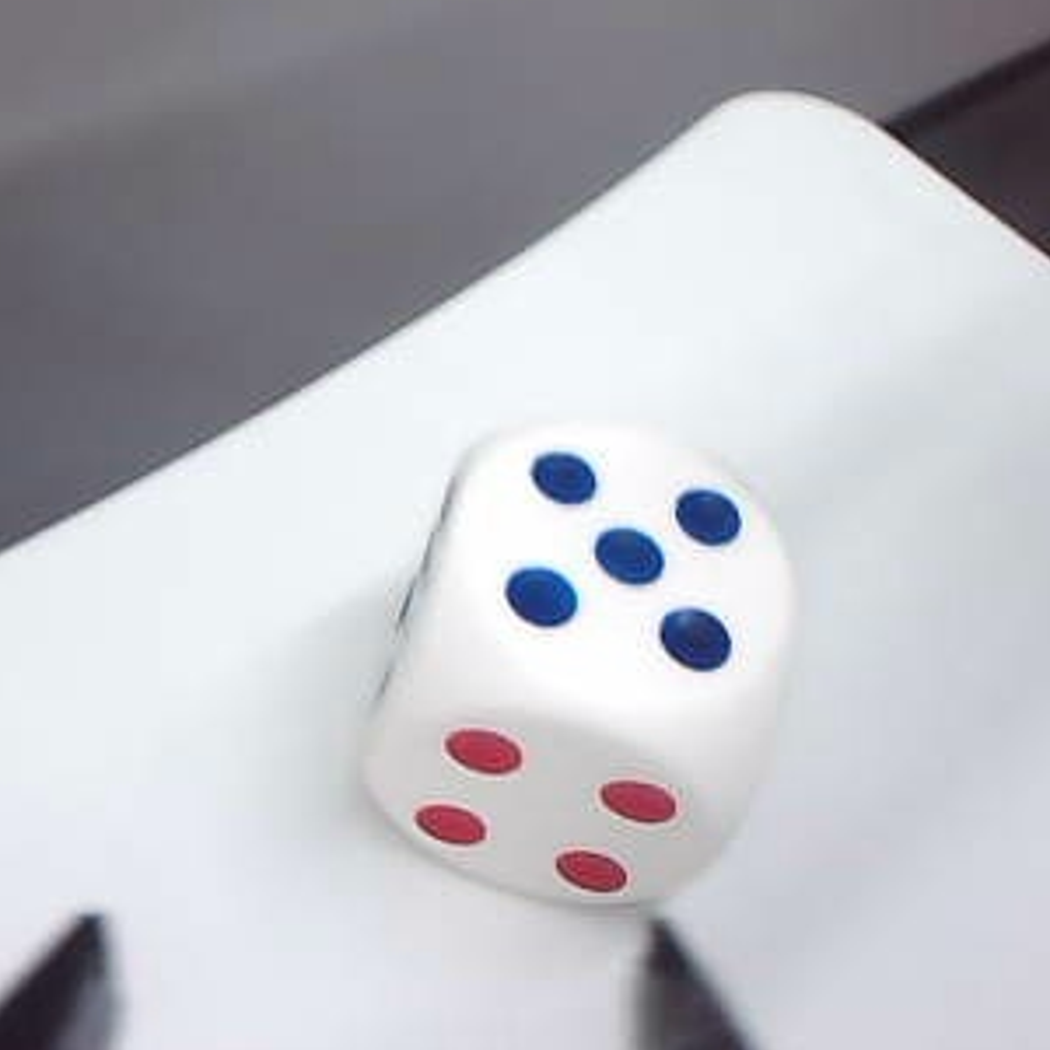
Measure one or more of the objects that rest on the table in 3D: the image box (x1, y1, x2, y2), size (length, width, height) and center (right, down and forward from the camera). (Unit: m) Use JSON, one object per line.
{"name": "white die", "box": [364, 424, 794, 903], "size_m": [0.079, 0.078, 0.084], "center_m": [0.010, 0.032, 0.373]}

